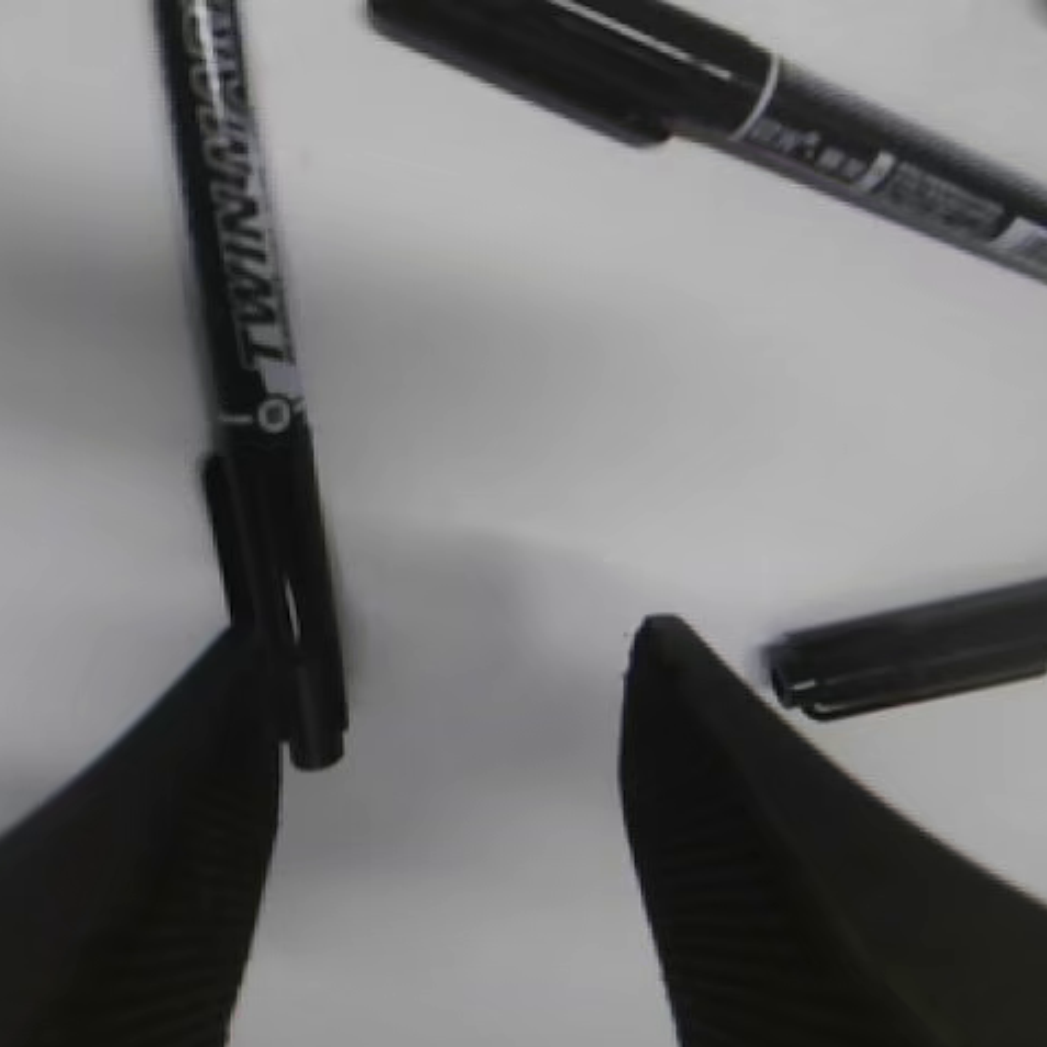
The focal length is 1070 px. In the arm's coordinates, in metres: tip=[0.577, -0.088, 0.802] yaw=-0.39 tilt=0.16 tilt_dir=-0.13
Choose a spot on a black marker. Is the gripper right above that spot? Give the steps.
Black marker: at (977, 642)
Spot straight below the gripper: (423, 598)
Gap right in the image ≈ 0.075 m
Gap up in the image ≈ -0.006 m
Image right, in the arm's axes = (cos(yaw), sin(yaw)) = (cos(-0.39), sin(-0.39)) = (0.925, -0.380)
Image up, in the arm's axes = (-sin(yaw), cos(yaw)) = (0.380, 0.925)
Move = gap right × image right + gap up × image up = 0.075 × (0.925, -0.380) + (-0.006) × (0.380, 0.925) = (0.067, -0.034) m
Target = tip + move = (0.577, -0.088) + (0.067, -0.034) = (0.644, -0.122) m
Distance to move = √(0.067² + (-0.034)²) = 0.075 m
Lined up (within 0.02 m)? 0.075 ≥ 0.02, so no
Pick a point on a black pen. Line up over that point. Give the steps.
Black pen: at (260, 473)
Spot straight below the gripper: (423, 598)
Gap right in the image ≈ -0.021 m
Gap up in the image ≈ 0.022 m
Image right, in the arm's axes = (cos(yaw), sin(yaw)) = (cos(-0.39), sin(-0.39)) = (0.925, -0.380)
Image up, in the arm's axes = (-sin(yaw), cos(yaw)) = (0.380, 0.925)
Move = gap right × image right + gap up × image up = -0.021 × (0.925, -0.380) + 0.022 × (0.380, 0.925) = (-0.011, 0.028) m
Target = tip + move = (0.577, -0.088) + (-0.011, 0.028) = (0.566, -0.060) m
Distance to move = √((-0.011)² + 0.028²) = 0.030 m
Lined up to begin with (within 0.02 m)? 0.030 ≥ 0.02, so no
